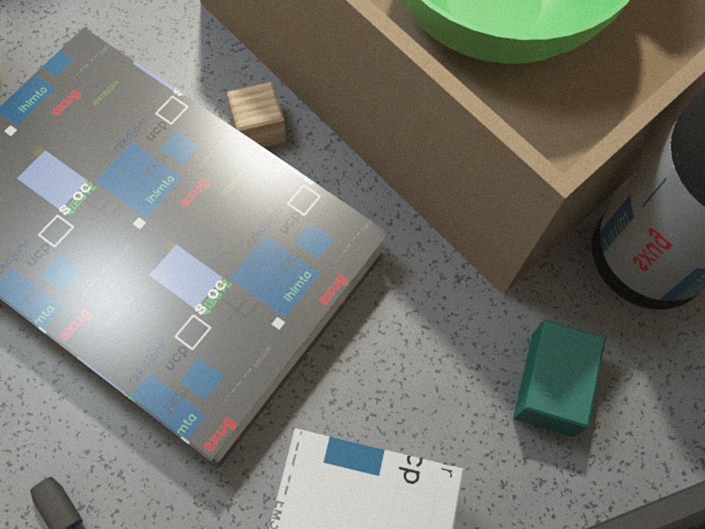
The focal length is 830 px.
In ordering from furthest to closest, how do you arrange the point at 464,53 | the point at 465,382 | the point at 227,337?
1. the point at 464,53
2. the point at 465,382
3. the point at 227,337

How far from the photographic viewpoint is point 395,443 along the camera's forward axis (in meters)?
0.421

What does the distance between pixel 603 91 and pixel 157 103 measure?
26.4cm

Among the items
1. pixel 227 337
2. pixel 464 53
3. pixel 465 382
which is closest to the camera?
pixel 227 337

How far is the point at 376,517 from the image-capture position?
346 millimetres

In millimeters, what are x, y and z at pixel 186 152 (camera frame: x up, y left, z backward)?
(60, 89, -442)

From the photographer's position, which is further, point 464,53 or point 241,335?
point 464,53

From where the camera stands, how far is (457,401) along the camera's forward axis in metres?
0.430

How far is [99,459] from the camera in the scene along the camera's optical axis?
16.19 inches

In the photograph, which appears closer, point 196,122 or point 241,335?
point 241,335

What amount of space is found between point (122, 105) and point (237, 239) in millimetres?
102

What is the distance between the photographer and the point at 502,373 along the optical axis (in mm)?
437

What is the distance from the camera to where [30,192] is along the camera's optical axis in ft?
1.408

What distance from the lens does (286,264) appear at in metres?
0.421

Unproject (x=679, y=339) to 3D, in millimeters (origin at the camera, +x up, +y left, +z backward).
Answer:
(-40, -177, -448)

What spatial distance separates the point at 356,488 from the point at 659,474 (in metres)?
0.171

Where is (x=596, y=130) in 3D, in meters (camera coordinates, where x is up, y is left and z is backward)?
(0.080, -0.145, -0.491)

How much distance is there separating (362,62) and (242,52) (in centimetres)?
12.9

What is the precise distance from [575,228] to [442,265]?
0.263 ft

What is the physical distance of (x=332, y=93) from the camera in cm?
45.2

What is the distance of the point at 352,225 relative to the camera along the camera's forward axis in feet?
1.413

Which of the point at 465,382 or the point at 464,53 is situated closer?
the point at 465,382

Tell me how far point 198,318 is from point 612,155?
0.682 ft
